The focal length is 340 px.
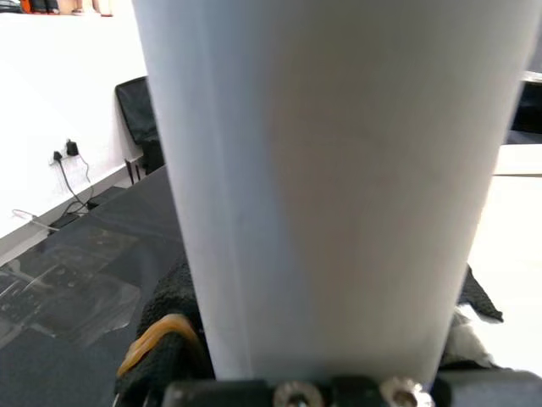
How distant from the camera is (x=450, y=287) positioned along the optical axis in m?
0.066

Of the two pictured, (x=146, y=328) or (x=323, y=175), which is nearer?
(x=323, y=175)

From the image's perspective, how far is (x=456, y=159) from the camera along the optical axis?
5.2 centimetres

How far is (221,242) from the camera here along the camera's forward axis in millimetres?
62

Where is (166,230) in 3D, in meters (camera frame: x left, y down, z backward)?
(0.089, 0.026, -0.291)

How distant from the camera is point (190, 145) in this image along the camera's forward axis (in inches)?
2.18

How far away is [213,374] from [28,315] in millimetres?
180

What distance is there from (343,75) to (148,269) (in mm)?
233

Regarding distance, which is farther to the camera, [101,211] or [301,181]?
[101,211]

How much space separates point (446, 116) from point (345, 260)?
0.027 metres

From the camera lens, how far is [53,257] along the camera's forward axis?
0.251 meters

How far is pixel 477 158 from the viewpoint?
0.175ft

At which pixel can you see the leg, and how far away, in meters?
[339,169], 0.051 meters

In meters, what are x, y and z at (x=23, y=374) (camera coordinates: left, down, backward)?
(0.123, 0.087, -0.170)

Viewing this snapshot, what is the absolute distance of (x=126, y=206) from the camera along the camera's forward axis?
0.320 meters

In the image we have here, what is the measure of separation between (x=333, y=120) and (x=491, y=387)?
55mm

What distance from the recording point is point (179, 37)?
4.9 centimetres

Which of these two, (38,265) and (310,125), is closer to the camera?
(310,125)
